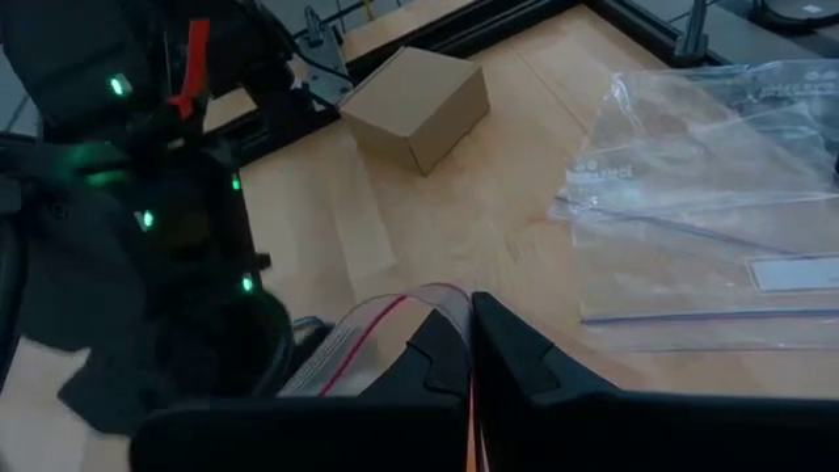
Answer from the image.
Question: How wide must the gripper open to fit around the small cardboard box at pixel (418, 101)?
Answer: Around 13.1 centimeters.

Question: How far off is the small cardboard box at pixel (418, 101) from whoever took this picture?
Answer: Around 39.0 centimeters.

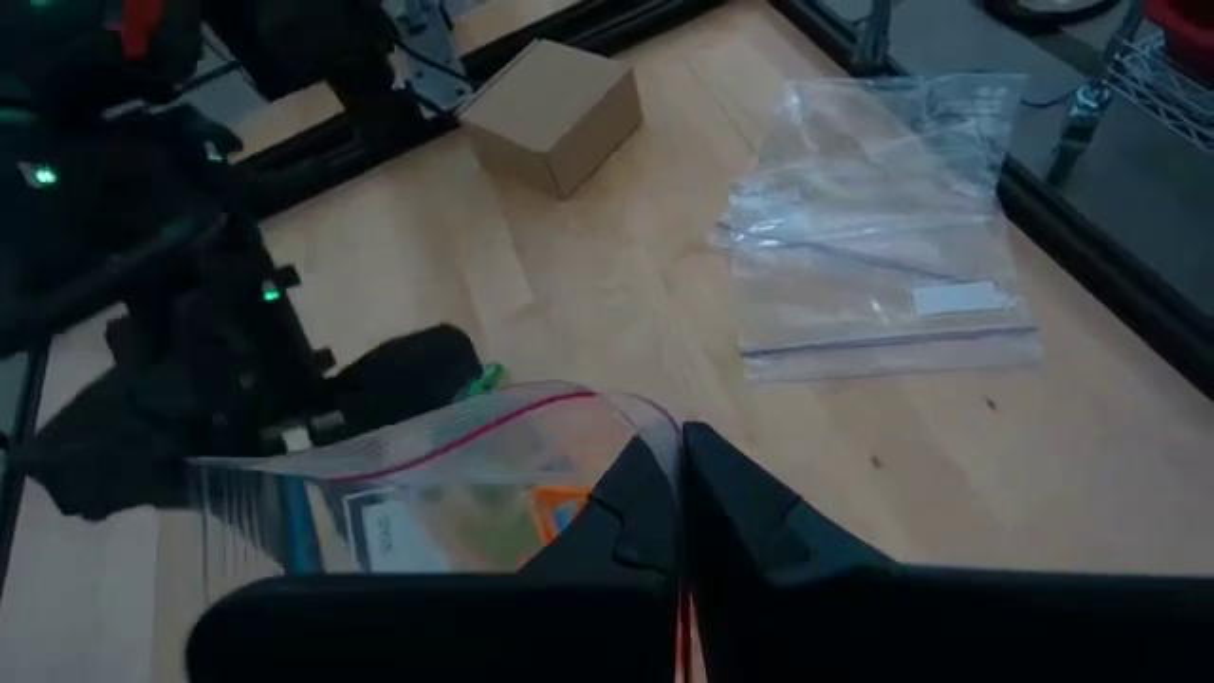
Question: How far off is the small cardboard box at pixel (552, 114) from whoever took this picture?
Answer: Around 46.7 centimeters.

